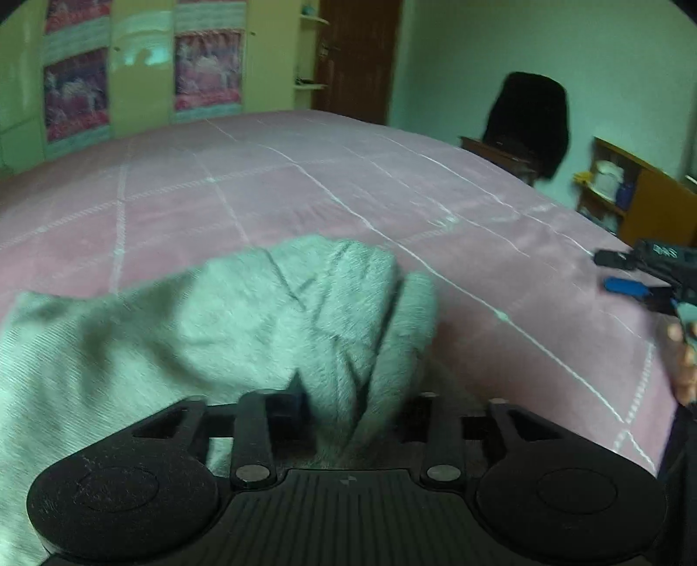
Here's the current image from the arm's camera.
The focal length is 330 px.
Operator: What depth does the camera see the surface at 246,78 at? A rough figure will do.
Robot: 1.6 m
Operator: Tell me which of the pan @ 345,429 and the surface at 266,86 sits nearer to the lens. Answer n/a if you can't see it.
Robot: n/a
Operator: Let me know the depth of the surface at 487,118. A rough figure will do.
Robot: 2.0 m
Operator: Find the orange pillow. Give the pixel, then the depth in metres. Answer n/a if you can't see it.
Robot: n/a
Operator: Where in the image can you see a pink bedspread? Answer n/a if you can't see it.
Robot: 305,192
